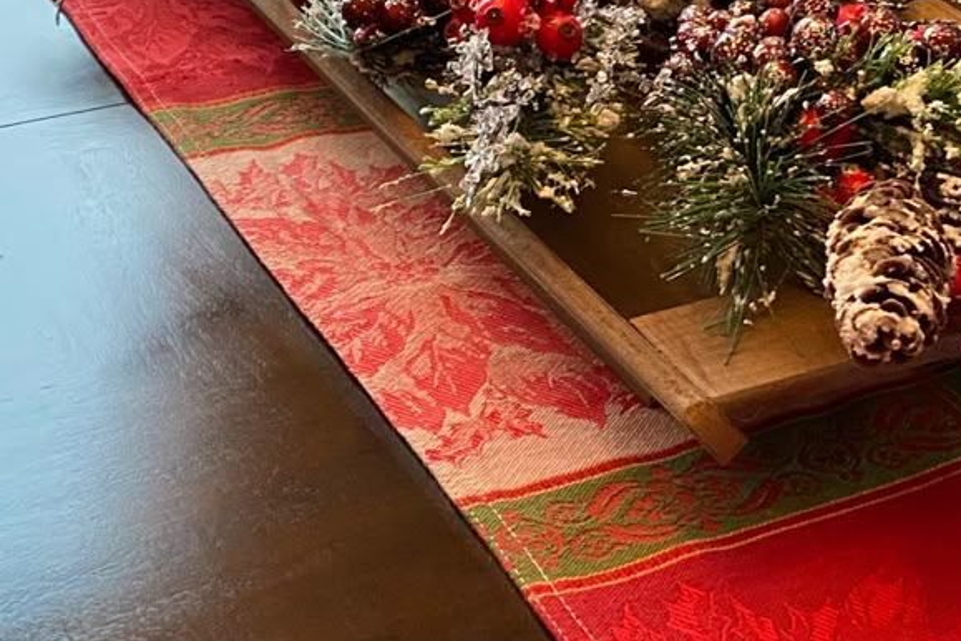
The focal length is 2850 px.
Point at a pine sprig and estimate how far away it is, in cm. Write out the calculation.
Location: (736, 186)
Opposite edges: (702, 67), (769, 303)
Apparent size = √((769 - 702)² + (303 - 67)²) = 245 px
Real size ≈ 9.6 cm
Distance from the camera = focal length · real size / apparent size = 2850 · 9.6 / 245 = 111.7 cm
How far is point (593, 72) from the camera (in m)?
1.190
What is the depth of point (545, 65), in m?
1.189
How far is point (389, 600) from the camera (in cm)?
101.7
